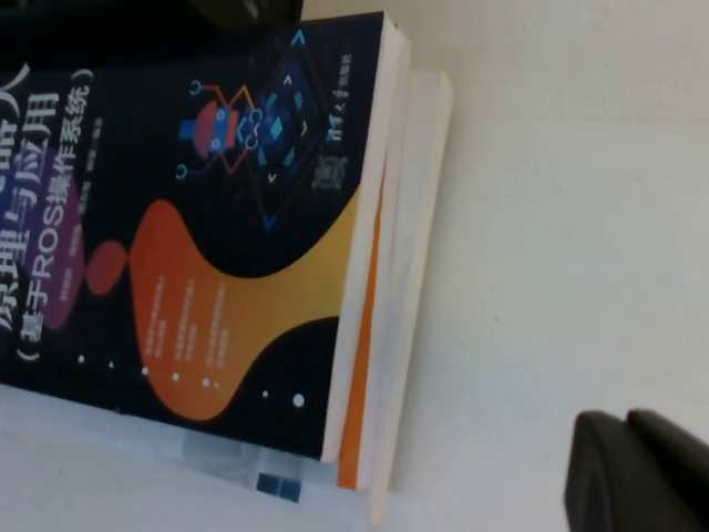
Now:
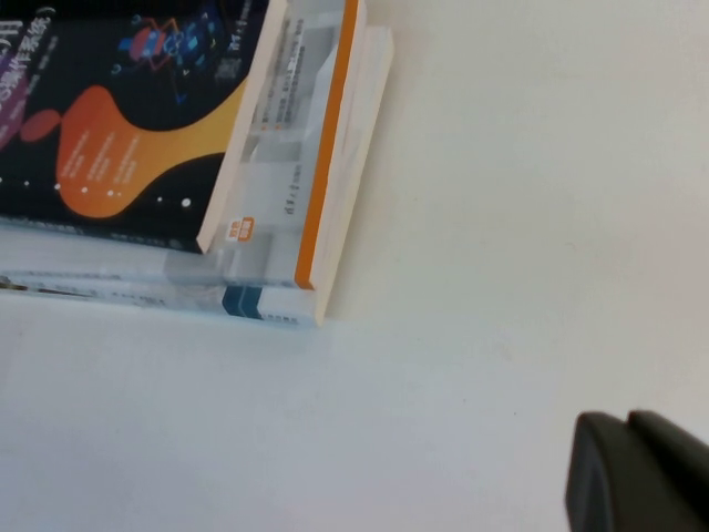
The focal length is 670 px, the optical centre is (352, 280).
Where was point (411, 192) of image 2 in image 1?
[490, 307]
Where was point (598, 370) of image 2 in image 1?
out of view
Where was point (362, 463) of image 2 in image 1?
out of view
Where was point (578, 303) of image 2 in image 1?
out of view
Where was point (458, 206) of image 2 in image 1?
[556, 333]
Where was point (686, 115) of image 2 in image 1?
out of view
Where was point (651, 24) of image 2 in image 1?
out of view
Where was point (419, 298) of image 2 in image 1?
[507, 471]
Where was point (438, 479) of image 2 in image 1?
out of view
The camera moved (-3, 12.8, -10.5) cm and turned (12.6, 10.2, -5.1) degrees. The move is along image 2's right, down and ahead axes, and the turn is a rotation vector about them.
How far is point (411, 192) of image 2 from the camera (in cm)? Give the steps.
In image 1: (490, 307)
Lens distortion: small
Without the rotation = (490, 307) rotated by (-12.6, -10.2, 5.1) degrees = (362, 464)
Shift in y = 464 − 192 = 272 px
Pixels from centre = 464 − 280 = 184 px
Depth = (focal length × move down − pixels from centre × move ahead) / shift = (670 × 12.8 − 184 × (-10.5)) / 272 = (8576 − (-1932)) / 272 = 10508 / 272 = 38.6 cm
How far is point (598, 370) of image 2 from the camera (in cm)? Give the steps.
In image 1: out of view, so can't triangulate
Depth ≈ 32.2 cm
